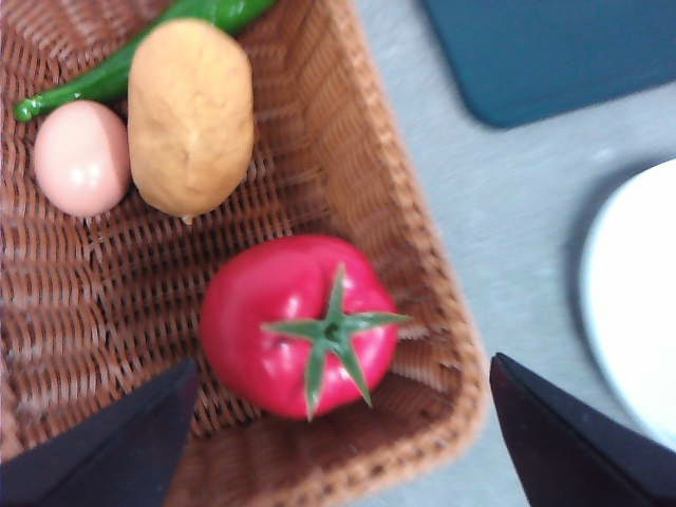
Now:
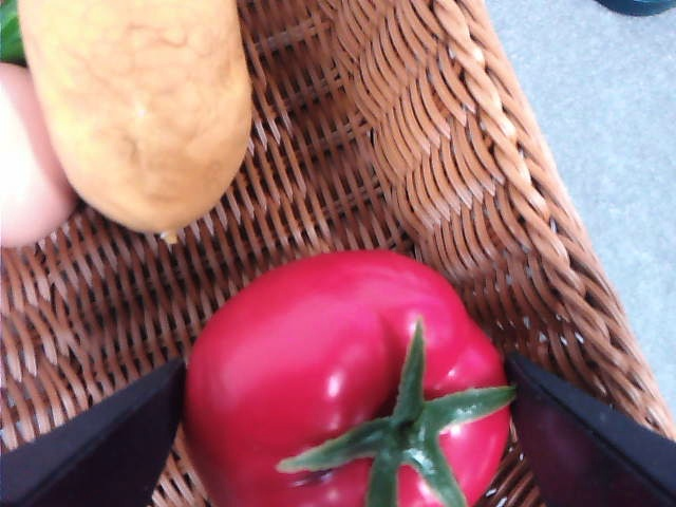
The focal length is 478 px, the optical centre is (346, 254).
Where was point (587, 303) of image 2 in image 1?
[439, 274]
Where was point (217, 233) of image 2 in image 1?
[214, 228]
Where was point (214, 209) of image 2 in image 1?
[215, 212]
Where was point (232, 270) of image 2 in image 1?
[222, 253]
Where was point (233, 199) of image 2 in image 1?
[228, 207]
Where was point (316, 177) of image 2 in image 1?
[286, 200]
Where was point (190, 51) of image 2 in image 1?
[226, 110]
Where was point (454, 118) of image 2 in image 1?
[375, 169]
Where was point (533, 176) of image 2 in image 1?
[414, 203]
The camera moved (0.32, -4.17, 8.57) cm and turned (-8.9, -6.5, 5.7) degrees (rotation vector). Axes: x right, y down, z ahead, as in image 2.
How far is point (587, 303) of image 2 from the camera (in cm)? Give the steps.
In image 1: (439, 274)
Lens distortion: small
With the camera's turn undone = (439, 274) rotated by (8.9, 6.5, -5.7) degrees = (496, 187)
Parallax in y = 187 - 303 = -116 px
Pixels from centre = 187 - 254 = -67 px
Depth = (focal length × move down - pixels from centre × move ahead) / parallax = (478 × (-4.17) - (-67) × 8.57) / (-116) = (-1993.26 - (-574.19)) / (-116) = -1419.07 / (-116) = 12.2 cm
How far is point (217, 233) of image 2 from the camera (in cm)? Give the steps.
In image 1: (214, 228)
Lens distortion: small
With the camera's turn undone = (214, 228) rotated by (8.9, 6.5, -5.7) degrees = (263, 165)
Parallax in y = 165 - 233 = -68 px
Pixels from centre = 165 - 254 = -89 px
Depth = (focal length × move down - pixels from centre × move ahead) / parallax = (478 × (-4.17) - (-89) × 8.57) / (-68) = (-1993.26 - (-762.73)) / (-68) = -1230.53 / (-68) = 18.1 cm
